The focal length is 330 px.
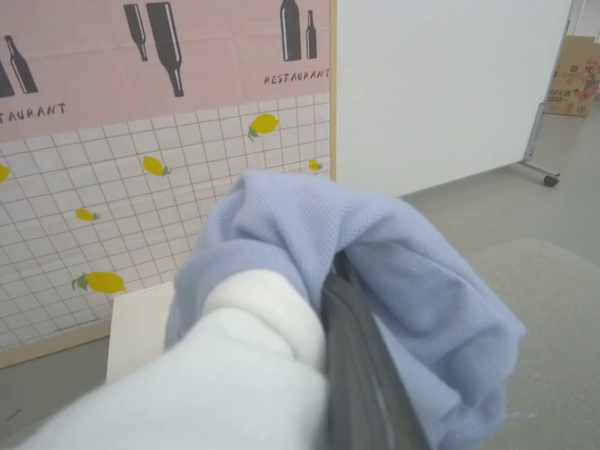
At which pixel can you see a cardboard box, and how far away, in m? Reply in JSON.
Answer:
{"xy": [580, 76], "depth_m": 2.150}

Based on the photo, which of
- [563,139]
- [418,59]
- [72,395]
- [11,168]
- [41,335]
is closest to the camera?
[11,168]

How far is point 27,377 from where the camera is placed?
34.56 inches

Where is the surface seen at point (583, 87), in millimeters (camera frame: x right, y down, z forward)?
(2012, -974, 2184)

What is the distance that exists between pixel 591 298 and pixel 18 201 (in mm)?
1146

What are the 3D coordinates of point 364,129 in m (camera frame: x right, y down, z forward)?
(0.227, -0.336, 1.128)

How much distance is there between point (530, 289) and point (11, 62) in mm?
1029

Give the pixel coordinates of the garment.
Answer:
(406, 282)

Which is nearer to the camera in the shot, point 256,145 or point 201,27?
point 201,27

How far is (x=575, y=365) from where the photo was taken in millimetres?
459

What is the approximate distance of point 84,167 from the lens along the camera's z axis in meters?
0.69

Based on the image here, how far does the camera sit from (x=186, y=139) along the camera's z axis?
749mm

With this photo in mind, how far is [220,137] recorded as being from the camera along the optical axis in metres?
0.78

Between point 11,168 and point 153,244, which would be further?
point 153,244

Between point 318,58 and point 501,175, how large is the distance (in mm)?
1327

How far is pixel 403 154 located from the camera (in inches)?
49.60

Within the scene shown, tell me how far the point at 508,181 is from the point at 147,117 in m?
1.64

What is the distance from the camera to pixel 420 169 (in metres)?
1.34

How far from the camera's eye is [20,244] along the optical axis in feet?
2.39
